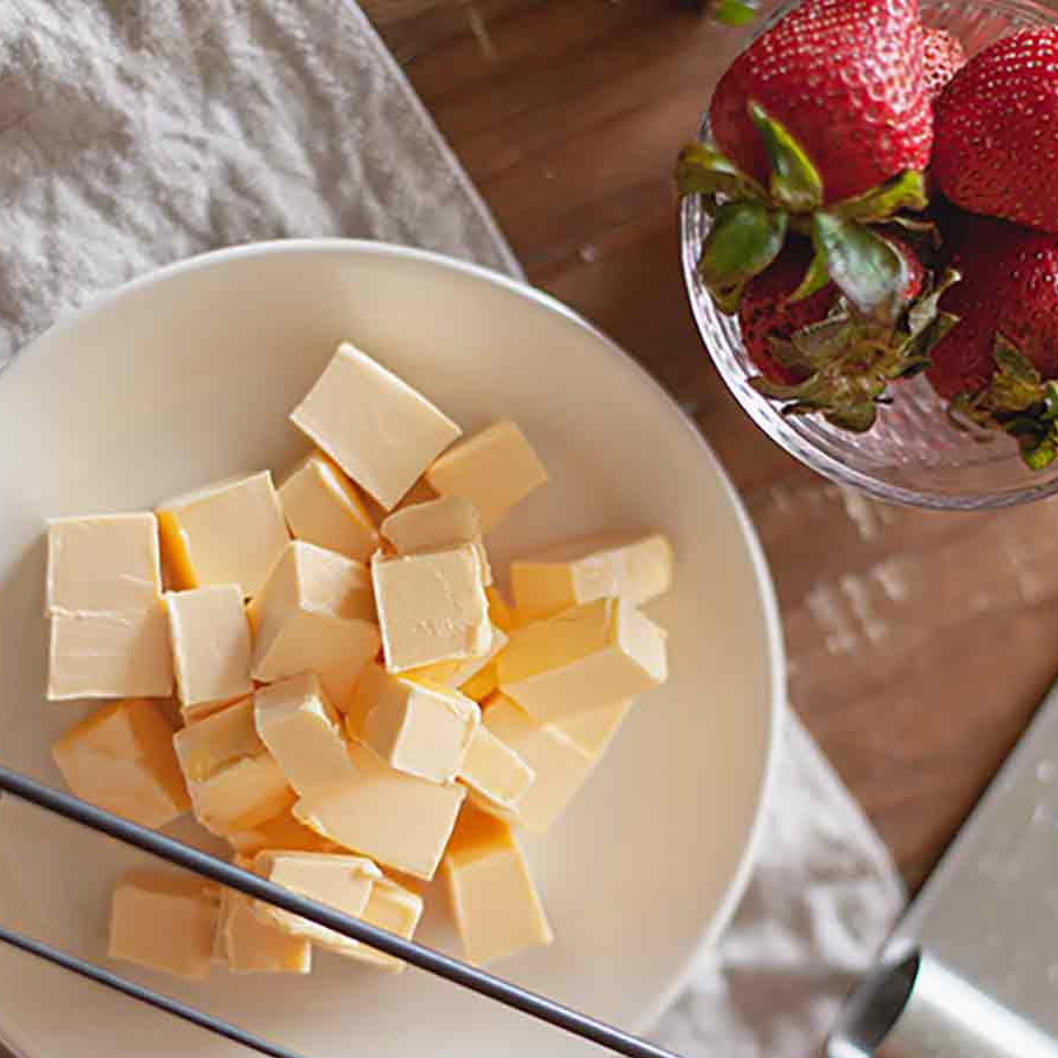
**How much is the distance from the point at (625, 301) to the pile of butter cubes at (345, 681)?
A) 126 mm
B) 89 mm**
B

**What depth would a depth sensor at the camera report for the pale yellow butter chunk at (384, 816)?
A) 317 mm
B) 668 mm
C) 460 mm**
C

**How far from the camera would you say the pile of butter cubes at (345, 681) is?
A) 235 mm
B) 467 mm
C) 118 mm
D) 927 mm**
B

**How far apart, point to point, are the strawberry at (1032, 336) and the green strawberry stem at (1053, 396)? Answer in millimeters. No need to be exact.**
10 mm

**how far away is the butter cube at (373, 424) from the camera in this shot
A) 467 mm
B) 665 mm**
A

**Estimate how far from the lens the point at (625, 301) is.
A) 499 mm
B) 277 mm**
A

